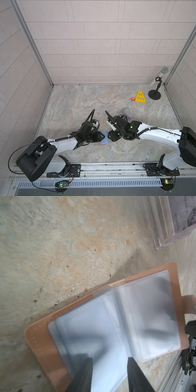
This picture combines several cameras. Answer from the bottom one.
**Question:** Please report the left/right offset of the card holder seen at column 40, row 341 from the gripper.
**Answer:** Maybe 4.9 centimetres to the left.

